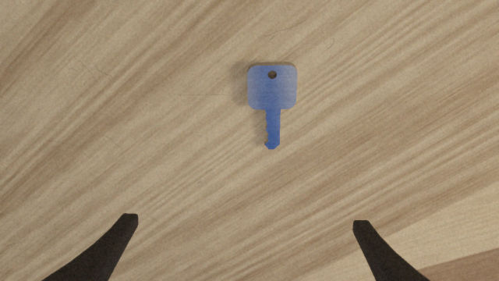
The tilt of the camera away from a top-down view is 35 degrees.
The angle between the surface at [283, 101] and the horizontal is 0 degrees.
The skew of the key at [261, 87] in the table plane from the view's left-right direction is 89 degrees.
